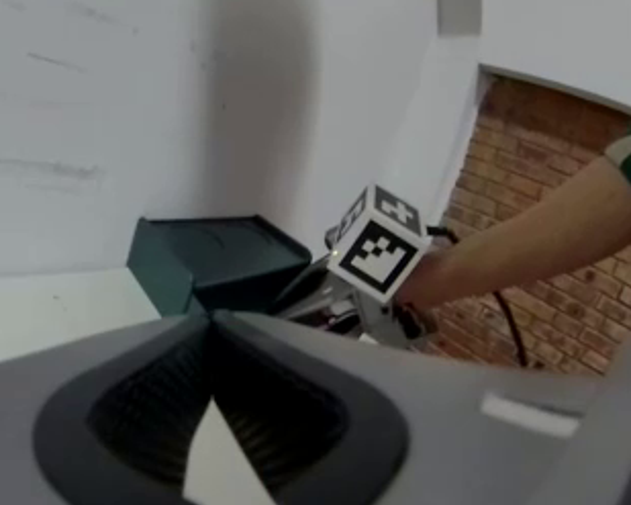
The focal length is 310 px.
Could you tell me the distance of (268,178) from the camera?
1.777ft

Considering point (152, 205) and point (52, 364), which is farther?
point (152, 205)

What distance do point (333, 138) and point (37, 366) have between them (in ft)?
2.220

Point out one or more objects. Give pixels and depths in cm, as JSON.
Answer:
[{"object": "box", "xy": [205, 256], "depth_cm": 37.5}]

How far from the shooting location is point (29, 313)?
234 mm

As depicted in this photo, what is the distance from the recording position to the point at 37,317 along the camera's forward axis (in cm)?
23.8

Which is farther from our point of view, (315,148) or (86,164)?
(315,148)

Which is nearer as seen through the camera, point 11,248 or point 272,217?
point 11,248

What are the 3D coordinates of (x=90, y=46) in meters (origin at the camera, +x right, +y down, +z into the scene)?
(-0.207, -0.196, 0.196)

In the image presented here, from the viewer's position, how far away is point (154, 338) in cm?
8.5

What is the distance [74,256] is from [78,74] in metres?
0.226

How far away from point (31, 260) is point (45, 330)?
0.095 m

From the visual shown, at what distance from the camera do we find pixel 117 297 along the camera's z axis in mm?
331

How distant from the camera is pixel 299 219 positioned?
0.709 meters

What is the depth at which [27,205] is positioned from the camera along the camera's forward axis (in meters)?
0.227

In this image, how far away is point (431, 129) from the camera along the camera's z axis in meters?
1.013

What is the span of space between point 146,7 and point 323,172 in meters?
0.518

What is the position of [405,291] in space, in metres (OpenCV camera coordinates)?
(0.090, 0.040, 0.333)
